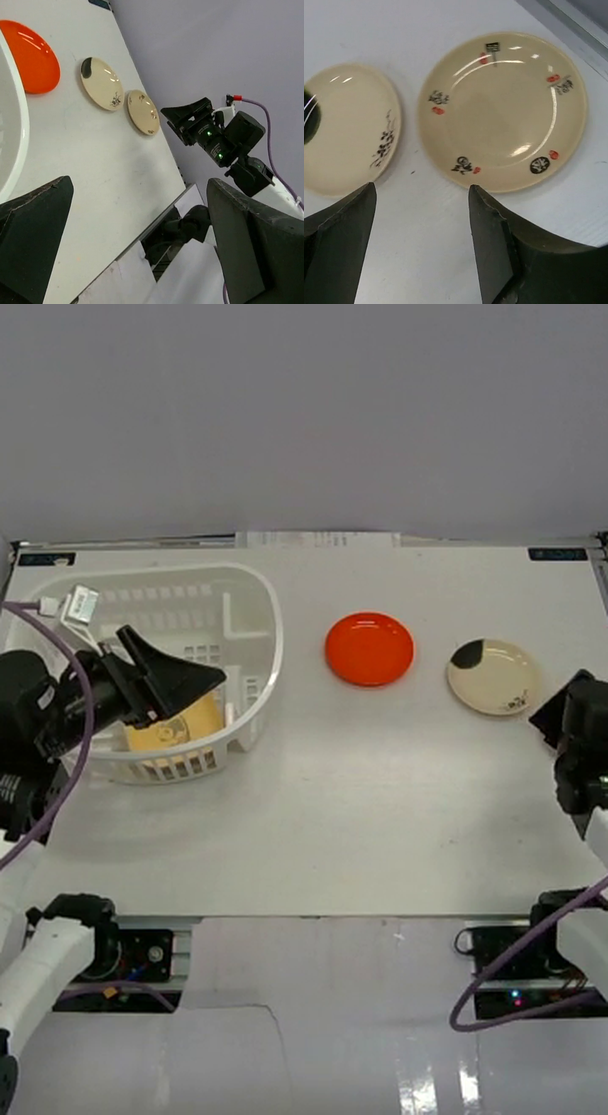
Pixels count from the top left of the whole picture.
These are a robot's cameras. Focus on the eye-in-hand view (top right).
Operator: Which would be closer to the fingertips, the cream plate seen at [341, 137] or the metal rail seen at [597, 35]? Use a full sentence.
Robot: Comparing the cream plate seen at [341, 137] with the metal rail seen at [597, 35], the fingertips are nearer to the cream plate.
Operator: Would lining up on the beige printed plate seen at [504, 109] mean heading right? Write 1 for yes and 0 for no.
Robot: 1
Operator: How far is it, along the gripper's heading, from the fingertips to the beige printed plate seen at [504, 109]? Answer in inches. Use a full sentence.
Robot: The forward offset of the beige printed plate seen at [504, 109] from the gripper's fingertips along the tool axis is 4.6 inches.
